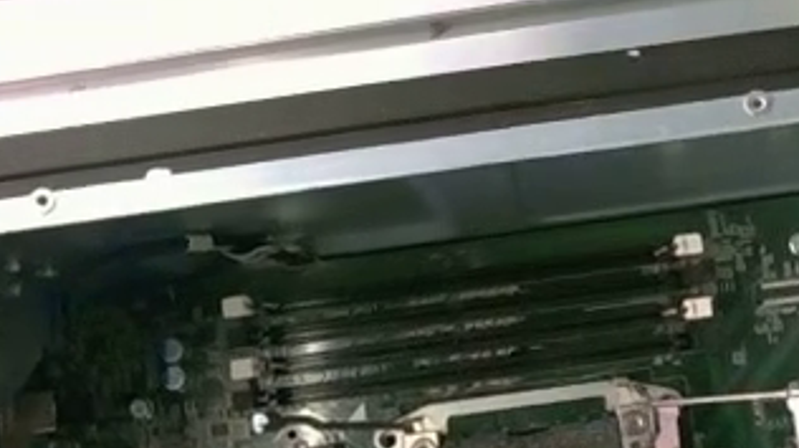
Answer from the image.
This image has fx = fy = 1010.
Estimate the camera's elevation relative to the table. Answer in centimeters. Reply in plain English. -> It's 35.3 cm up.
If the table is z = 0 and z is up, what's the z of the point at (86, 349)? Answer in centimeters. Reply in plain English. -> Its height is 1.9 cm.
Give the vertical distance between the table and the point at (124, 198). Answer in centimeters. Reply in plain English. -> Its height is 16.6 cm.
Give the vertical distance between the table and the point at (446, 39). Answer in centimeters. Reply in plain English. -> It's 0.0 cm up.
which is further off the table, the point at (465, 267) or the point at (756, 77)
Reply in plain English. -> The point at (756, 77) is higher.
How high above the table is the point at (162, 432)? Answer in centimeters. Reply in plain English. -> Its height is 1.8 cm.
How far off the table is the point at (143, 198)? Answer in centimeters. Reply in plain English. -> It's 16.6 cm up.
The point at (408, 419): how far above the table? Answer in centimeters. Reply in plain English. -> Its height is 1.9 cm.
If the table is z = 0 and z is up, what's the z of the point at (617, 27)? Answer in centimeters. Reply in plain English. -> It's 0.0 cm up.
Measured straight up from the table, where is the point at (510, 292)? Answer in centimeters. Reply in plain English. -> It's 1.9 cm up.
